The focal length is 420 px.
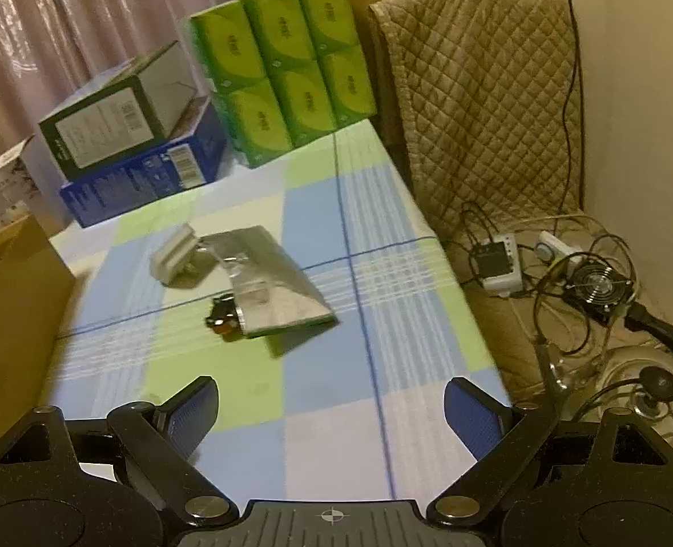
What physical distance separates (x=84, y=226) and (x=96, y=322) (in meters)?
0.295

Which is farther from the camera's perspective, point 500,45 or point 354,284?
point 500,45

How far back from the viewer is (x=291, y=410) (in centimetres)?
32.7

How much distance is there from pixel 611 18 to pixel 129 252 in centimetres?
90.7

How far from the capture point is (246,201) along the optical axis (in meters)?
0.591

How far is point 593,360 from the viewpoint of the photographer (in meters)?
0.462

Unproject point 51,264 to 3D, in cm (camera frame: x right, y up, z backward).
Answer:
(-40.1, 1.4, -50.4)

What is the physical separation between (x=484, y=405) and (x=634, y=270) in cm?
83.4

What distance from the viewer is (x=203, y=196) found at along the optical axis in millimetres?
634

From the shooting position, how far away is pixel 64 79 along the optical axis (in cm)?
134.5

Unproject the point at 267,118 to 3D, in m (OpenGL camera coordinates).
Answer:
(-0.107, 0.241, -0.628)

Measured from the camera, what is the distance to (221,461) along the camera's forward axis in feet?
0.999

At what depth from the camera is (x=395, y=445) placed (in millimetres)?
283

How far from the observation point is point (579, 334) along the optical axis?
2.135 ft

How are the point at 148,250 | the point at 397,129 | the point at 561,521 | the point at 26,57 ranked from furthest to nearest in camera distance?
the point at 26,57 > the point at 397,129 > the point at 148,250 > the point at 561,521

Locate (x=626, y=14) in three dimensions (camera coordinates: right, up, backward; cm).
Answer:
(49.8, 44.7, -50.3)

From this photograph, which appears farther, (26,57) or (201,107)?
(26,57)

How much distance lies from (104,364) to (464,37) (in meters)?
0.763

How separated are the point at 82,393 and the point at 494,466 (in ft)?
1.491

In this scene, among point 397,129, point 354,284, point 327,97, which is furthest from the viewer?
point 397,129

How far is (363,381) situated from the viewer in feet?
1.087

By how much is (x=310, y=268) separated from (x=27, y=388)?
362 mm

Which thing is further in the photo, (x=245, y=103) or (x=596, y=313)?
(x=596, y=313)
